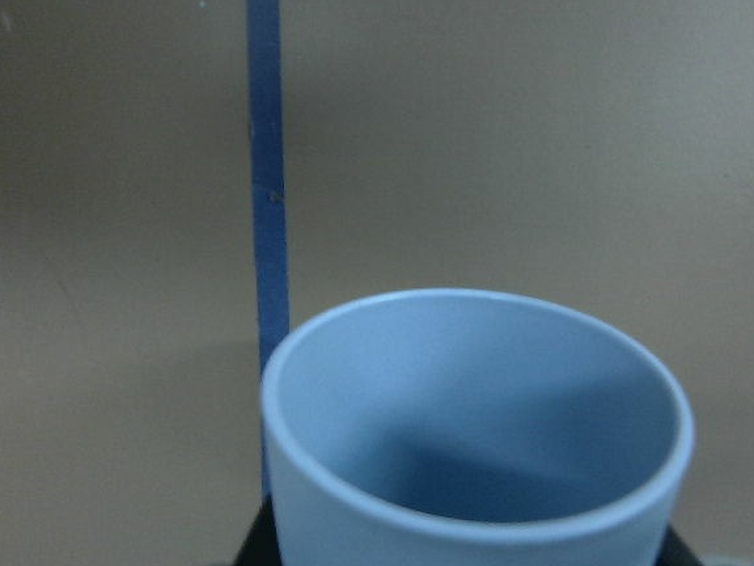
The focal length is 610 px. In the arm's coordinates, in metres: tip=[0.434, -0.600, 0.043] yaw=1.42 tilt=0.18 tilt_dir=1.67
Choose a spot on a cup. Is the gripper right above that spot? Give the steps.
Cup: at (474, 435)
Going straight down, the gripper lands at: (449, 511)
Offset right in the picture: about 0.005 m
Offset up in the picture: about 0.023 m
Picture right, in the arm's axes = (cos(yaw), sin(yaw)) = (cos(1.42), sin(1.42)) = (0.150, 0.989)
Picture up, in the arm's axes = (-sin(yaw), cos(yaw)) = (-0.989, 0.150)
Move = offset right * picture right + offset up * picture up = 0.005 * (0.150, 0.989) + 0.023 * (-0.989, 0.150) = (-0.022, 0.008) m
Target = tip + move = (0.434, -0.600) + (-0.022, 0.008) = (0.412, -0.592) m
Distance to move = sqrt((-0.022)^2 + 0.008^2) = 0.023 m
Lined up (within 0.02 m)? 0.023 >= 0.02, so no
